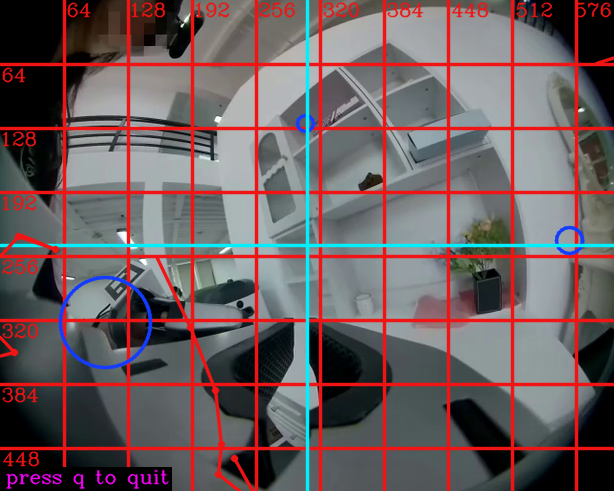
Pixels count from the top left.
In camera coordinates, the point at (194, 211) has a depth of 243.1 centimeters.
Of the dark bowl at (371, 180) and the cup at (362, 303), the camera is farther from the cup.
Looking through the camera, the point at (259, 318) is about 101.0 centimeters away.
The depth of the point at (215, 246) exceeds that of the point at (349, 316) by 469.0 centimeters.
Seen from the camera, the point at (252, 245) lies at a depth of 140.8 centimeters.
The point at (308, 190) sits 65.6 centimeters from the camera.
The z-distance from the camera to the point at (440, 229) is 50.1 centimeters.
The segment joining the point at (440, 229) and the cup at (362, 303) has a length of 49.2 centimeters.
